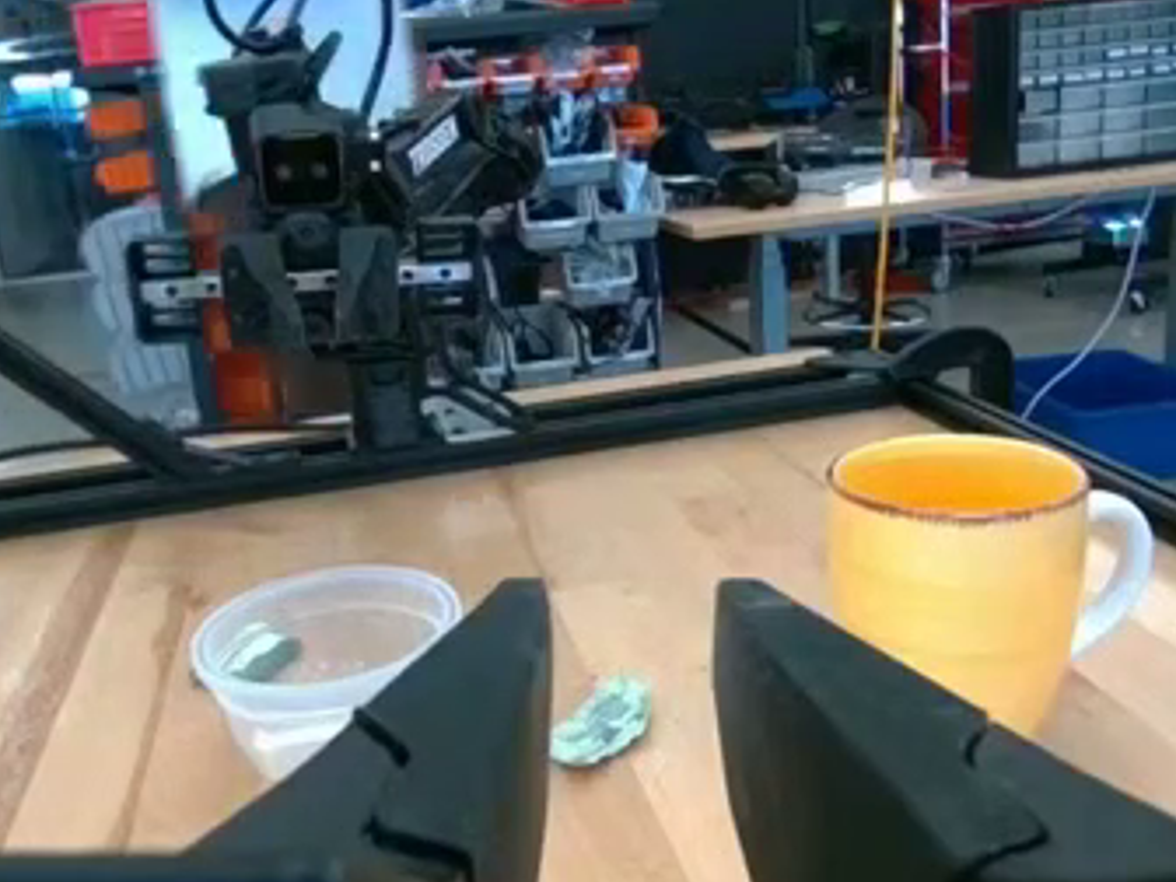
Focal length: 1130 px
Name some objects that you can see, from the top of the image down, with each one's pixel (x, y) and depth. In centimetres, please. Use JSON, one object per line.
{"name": "yellow mug", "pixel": [957, 558], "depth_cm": 36.7}
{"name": "clear plastic container", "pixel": [358, 628], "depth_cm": 48.9}
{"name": "crumpled banknote", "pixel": [264, 652], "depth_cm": 46.7}
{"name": "crumpled banknote", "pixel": [610, 719], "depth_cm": 45.4}

